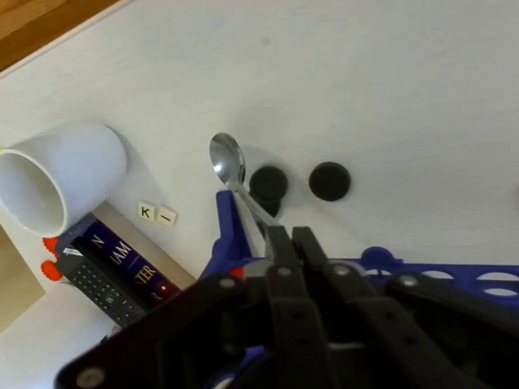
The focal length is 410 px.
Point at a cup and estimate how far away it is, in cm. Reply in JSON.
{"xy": [58, 173], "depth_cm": 31.1}
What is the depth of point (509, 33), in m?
0.233
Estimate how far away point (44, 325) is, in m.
0.484
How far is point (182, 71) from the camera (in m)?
0.333
